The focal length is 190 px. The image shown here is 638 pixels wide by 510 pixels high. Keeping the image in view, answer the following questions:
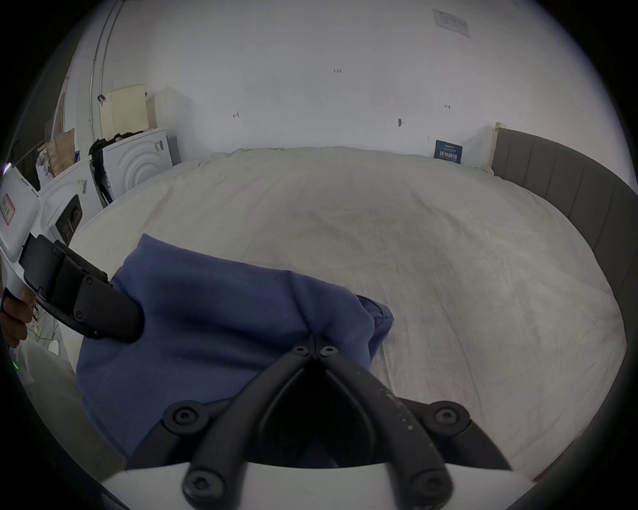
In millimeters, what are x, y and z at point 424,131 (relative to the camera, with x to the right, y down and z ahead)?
(577, -684, 785)

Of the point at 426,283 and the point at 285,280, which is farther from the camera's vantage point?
the point at 426,283

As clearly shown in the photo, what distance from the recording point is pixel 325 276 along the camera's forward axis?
17.2 centimetres

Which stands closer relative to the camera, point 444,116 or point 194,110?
point 444,116

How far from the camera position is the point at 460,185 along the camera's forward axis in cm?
39.7

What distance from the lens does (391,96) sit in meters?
0.712

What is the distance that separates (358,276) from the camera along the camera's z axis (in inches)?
6.78

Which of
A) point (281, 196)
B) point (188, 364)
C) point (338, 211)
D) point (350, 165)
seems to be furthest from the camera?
point (350, 165)

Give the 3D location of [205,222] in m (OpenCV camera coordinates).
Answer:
(-0.177, -0.052, 0.257)

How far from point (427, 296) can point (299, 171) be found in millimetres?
407

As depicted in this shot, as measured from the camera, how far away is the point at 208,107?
2.858ft

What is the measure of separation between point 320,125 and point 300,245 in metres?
0.994

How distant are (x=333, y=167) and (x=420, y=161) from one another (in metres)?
0.444

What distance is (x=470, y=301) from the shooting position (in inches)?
5.47

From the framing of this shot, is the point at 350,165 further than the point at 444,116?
No

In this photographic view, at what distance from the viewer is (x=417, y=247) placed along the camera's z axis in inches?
7.91

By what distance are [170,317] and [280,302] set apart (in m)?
0.091

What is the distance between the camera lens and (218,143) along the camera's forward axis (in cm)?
104.0

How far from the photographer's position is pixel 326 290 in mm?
118

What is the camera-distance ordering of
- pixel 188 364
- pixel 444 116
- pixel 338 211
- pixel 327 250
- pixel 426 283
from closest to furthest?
pixel 188 364 → pixel 426 283 → pixel 327 250 → pixel 338 211 → pixel 444 116

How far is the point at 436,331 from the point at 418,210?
20.9 cm

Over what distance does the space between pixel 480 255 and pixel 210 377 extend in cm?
30.5

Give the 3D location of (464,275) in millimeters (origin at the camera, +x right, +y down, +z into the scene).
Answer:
(157, 22, 164)
